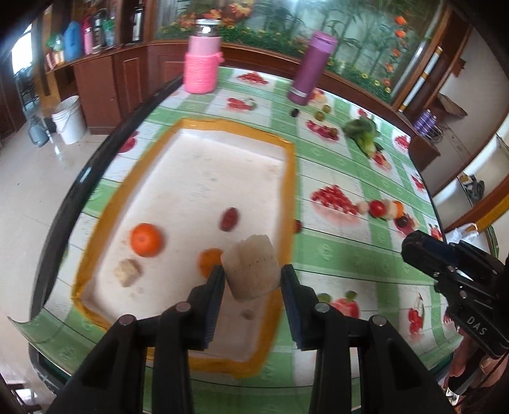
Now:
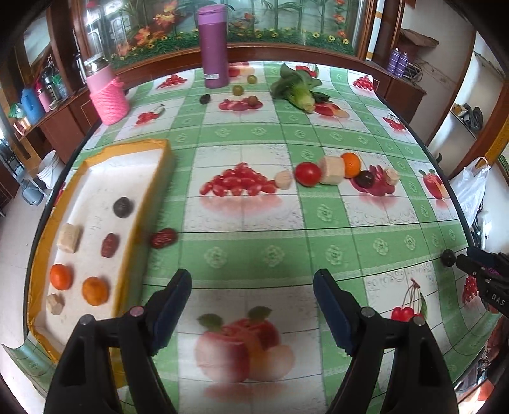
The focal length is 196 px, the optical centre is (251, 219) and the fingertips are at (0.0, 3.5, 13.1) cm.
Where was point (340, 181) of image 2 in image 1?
[390, 219]
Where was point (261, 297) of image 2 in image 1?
[350, 284]
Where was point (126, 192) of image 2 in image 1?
[237, 171]
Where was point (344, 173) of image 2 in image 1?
[396, 214]
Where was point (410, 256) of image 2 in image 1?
[419, 278]
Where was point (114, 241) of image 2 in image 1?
[235, 216]
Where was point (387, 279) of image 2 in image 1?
[407, 289]
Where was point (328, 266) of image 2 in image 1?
[382, 272]
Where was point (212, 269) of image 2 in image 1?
[324, 260]
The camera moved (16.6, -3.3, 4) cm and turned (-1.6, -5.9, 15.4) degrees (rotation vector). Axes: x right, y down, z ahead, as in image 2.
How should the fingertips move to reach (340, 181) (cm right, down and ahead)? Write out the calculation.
In image 1: (390, 219)
Lens distortion: too large to triangulate
Estimated depth ≈ 22.4 cm
Right of the camera ≈ 11.2 cm
Down from the camera ≈ -4.7 cm
From the fingertips = (right, down, depth) − fingertips = (11.2, -4.7, 22.4) − (0.0, 3.5, 13.1) = (11.2, -8.2, 9.3) cm
If I closed now, would that point be between the fingertips? no
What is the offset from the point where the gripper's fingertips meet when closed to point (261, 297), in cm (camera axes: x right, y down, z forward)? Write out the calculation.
In image 1: (350, 284)
Lens distortion: too large to triangulate
Estimated depth ≈ 17.2 cm
Right of the camera ≈ 0.9 cm
Down from the camera ≈ 7.3 cm
From the fingertips = (right, down, depth) − fingertips = (0.9, 7.3, 17.2) − (0.0, 3.5, 13.1) = (0.9, 3.8, 4.1) cm
If I closed now, would that point be between the fingertips? no
